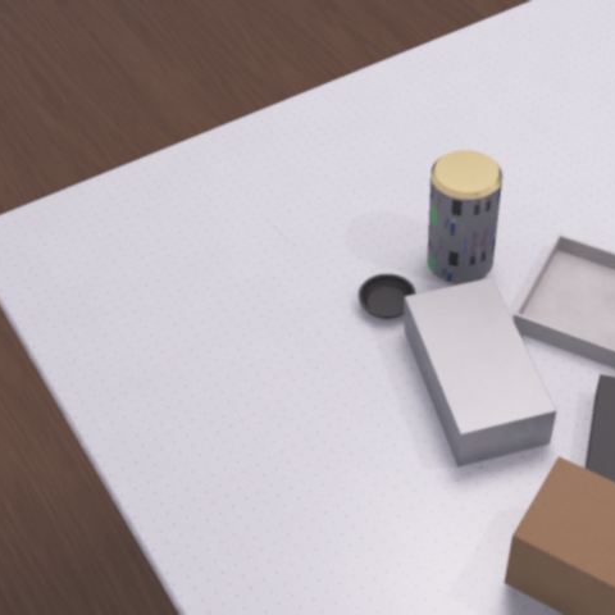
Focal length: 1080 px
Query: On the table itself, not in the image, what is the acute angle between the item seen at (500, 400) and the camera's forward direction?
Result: About 10 degrees
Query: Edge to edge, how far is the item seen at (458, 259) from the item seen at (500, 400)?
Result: About 36 millimetres
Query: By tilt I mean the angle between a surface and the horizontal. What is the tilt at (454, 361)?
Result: About 0 degrees
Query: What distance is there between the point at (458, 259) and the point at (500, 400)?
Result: About 175 millimetres
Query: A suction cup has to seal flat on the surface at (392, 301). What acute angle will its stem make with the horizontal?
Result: About 90 degrees
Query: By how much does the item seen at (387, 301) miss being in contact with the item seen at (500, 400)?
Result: About 10 millimetres
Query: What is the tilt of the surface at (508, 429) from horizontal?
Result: About 89 degrees
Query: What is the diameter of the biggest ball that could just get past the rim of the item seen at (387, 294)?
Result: About 49 millimetres
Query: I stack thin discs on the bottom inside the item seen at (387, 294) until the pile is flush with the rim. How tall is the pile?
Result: About 10 millimetres
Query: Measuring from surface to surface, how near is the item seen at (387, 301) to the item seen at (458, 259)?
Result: About 30 millimetres
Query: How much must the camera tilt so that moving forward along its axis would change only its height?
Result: About 41 degrees
